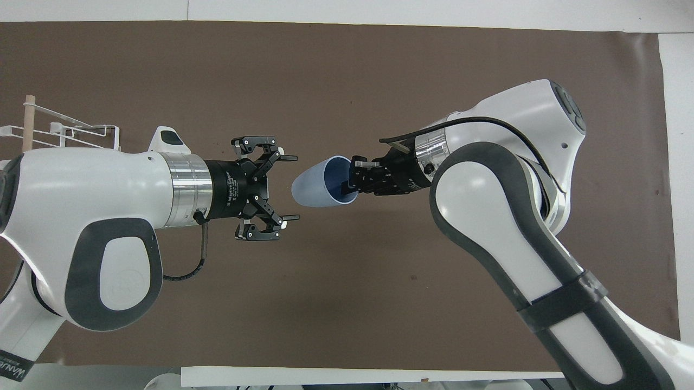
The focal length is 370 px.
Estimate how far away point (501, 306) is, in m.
0.834
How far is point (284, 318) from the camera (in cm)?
82.5
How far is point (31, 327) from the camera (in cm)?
39.2
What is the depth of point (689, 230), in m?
0.846
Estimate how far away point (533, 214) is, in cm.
31.7
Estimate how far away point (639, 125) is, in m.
0.874
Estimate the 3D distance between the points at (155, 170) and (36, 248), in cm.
11.8
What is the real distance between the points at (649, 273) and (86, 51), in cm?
141.2
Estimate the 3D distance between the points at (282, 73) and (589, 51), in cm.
73.7
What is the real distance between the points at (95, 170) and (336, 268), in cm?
57.6
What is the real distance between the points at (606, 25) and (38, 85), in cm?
136.8
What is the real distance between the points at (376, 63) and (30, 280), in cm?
75.6
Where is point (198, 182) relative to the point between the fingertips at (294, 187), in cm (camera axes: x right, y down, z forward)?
-8.2, -0.2, -17.3
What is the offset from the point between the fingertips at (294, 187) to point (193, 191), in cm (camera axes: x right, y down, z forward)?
-8.6, 0.9, -17.7
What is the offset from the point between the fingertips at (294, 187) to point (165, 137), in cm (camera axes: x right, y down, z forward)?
-13.6, -5.6, -13.9
